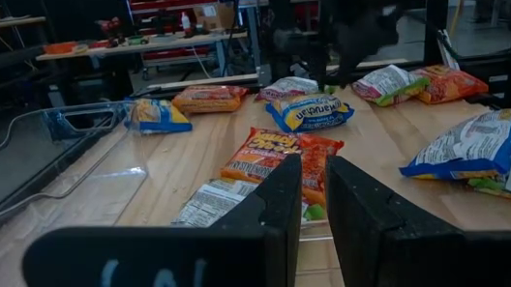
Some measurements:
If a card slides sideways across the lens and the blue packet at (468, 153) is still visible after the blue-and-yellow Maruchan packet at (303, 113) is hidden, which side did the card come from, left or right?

Left

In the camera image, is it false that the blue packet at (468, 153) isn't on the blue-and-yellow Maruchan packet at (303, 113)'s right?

Yes

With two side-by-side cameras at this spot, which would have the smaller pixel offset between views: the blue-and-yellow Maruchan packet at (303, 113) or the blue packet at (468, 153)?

The blue-and-yellow Maruchan packet

